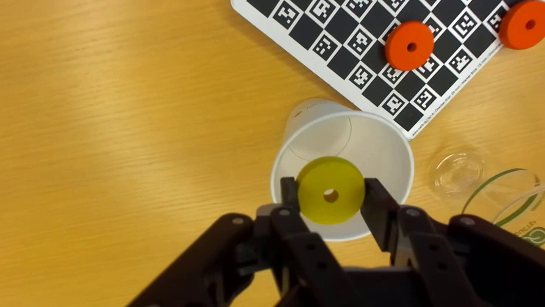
[request] Check which of the spot at (425, 46) and the spot at (130, 116) is farther from the camera.
[reply] The spot at (130, 116).
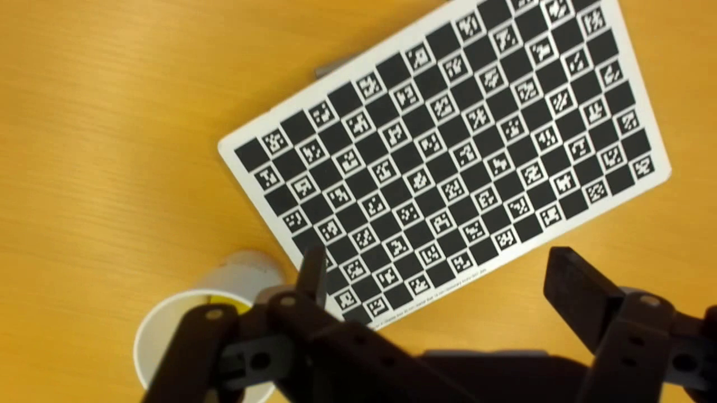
[request] Check which of the spot at (649, 207) and the spot at (527, 15) is farther from the camera.
[reply] The spot at (649, 207).
